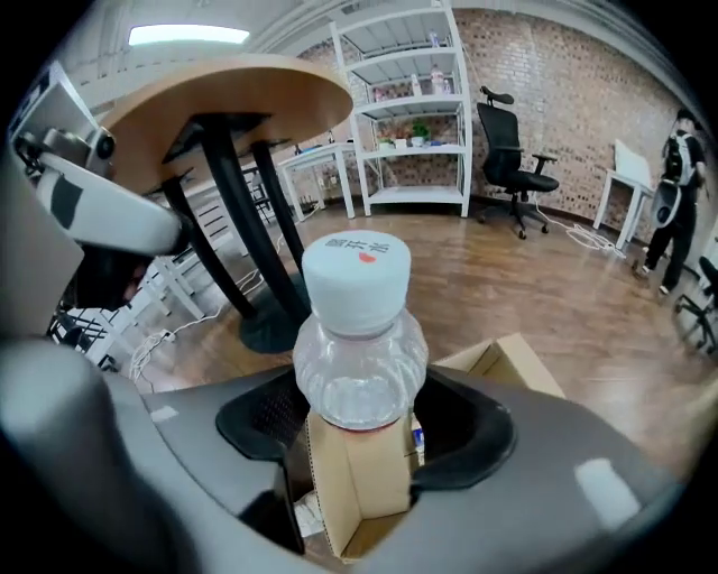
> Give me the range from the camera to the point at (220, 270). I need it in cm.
Estimated at 62.5cm.
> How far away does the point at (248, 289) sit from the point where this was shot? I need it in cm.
I'd estimate 100.9cm.
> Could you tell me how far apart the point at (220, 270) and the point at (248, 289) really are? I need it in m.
Just about 0.417m.
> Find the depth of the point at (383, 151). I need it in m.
Around 1.258m.
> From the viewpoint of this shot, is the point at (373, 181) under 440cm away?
Yes.
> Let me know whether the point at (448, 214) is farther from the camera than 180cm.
No.
